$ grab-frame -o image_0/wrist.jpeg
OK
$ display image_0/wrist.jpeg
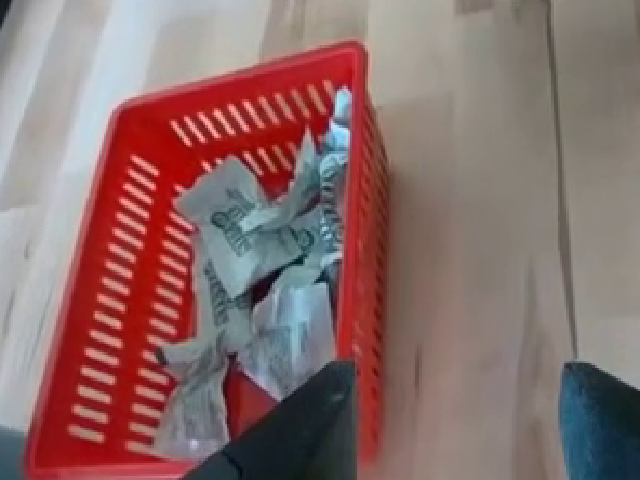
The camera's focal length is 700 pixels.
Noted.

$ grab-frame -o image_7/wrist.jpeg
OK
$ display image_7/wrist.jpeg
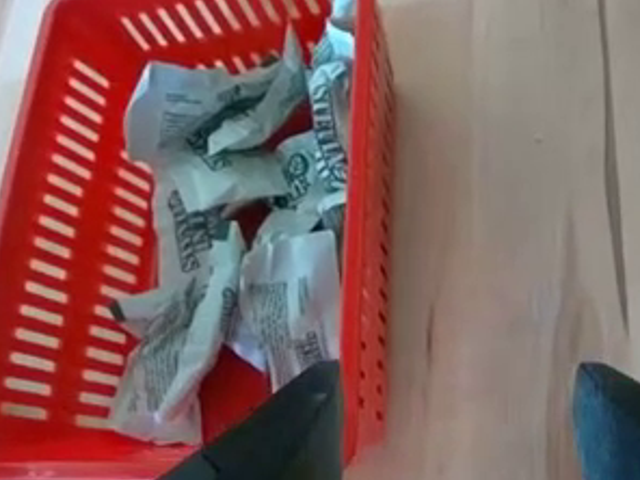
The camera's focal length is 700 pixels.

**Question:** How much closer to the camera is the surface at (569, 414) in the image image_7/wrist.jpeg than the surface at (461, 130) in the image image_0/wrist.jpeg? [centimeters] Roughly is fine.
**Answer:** 11 cm

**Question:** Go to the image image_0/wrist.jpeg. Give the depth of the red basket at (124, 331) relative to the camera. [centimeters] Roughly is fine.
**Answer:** about 27 cm

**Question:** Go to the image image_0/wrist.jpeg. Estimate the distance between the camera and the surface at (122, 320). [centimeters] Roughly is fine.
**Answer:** about 27 cm

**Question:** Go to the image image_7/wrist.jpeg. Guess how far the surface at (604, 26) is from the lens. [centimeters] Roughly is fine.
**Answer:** about 22 cm

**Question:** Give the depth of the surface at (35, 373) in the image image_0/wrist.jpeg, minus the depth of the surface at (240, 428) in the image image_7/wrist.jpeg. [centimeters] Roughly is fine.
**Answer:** 25 cm

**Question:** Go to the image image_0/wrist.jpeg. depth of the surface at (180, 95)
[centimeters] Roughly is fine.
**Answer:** about 29 cm

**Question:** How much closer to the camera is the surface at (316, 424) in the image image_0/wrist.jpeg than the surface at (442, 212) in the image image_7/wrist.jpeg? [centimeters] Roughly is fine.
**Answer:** 14 cm

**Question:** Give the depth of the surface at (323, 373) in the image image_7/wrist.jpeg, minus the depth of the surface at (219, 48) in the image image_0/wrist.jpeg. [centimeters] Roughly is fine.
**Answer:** -28 cm

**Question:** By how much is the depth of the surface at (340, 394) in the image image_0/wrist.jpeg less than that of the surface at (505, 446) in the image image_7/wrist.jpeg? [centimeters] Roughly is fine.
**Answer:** 9 cm

